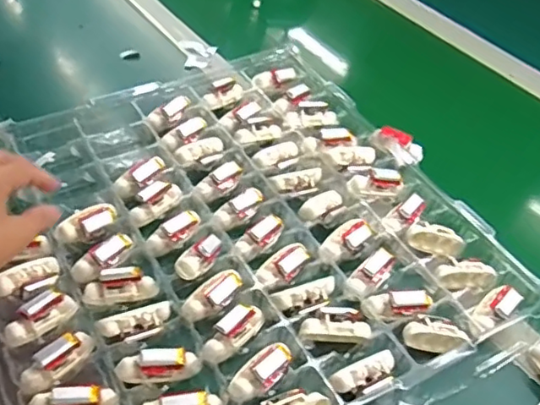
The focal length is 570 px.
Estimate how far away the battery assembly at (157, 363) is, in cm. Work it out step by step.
Edge pixels: (114, 368), (201, 362)
True size ≈ 6.9 cm
Apparent size = √((201 - 114)² + (368 - 362)²) = 87 px
Depth = focal length · true size / apparent size = 570 · 6.9 / 87 = 45.2 cm
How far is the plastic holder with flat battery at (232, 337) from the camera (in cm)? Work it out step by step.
Edge pixels: (203, 361), (258, 307)
True size ≈ 6.4 cm
Apparent size = √((258 - 203)² + (361 - 307)²) = 77 px
Depth = focal length · true size / apparent size = 570 · 6.4 / 77 = 47.4 cm
